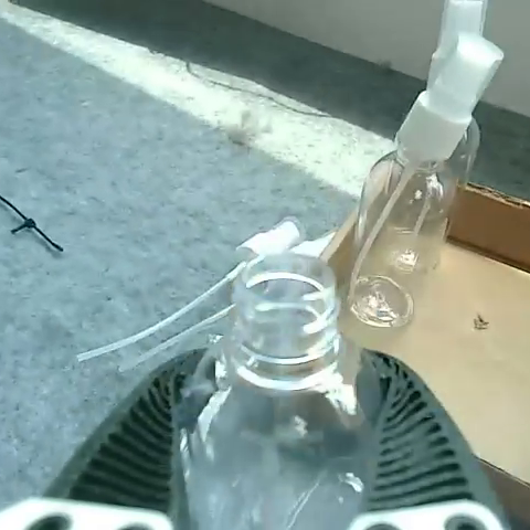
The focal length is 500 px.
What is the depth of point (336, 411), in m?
0.106
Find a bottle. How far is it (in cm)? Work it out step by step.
Position in the image: (274, 449)
Edge pixels: (187, 391), (378, 391)
Size in pixels = 378 − 187 = 191 px
True size ≈ 4.1 cm
Depth = focal length × true size / size in pixels = 500 × 4.1 / 191 = 10.7 cm
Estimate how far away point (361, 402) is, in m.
0.107
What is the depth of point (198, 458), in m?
0.098
